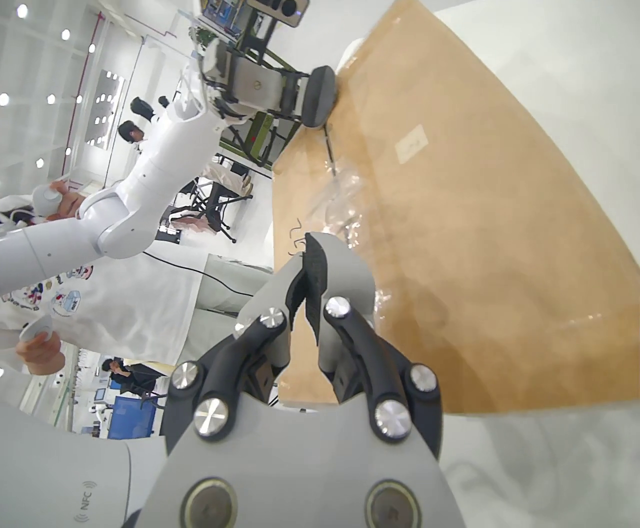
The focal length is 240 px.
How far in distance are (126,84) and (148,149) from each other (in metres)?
6.730

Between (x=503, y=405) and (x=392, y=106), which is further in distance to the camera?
(x=392, y=106)

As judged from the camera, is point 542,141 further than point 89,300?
No

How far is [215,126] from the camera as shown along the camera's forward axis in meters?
0.365

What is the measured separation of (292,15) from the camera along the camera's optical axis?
9.84 inches

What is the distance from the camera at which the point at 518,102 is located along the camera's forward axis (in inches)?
4.09

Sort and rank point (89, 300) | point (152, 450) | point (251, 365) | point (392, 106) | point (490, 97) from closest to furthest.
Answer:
point (251, 365), point (490, 97), point (392, 106), point (152, 450), point (89, 300)

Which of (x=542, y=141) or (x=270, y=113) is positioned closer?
(x=542, y=141)

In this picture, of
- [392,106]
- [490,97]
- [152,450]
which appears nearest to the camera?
[490,97]

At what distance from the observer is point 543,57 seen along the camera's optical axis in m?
0.226

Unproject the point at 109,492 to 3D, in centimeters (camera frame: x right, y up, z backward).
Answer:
(-20.6, -24.9, -21.9)

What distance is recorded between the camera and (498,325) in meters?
0.094

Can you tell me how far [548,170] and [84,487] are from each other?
0.441m

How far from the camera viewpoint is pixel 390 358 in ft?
0.233

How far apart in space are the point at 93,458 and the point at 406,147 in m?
0.437

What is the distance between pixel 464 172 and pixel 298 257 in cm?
9.6

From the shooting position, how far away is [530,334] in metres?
0.084

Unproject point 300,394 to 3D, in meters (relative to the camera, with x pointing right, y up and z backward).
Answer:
(-0.007, -0.115, -0.194)

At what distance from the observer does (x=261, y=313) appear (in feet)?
0.287

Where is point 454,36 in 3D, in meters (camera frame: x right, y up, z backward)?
(0.095, 0.142, -0.141)

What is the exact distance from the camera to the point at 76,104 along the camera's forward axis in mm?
4606

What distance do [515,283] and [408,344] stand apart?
5.8 cm

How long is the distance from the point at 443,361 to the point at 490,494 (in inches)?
8.67
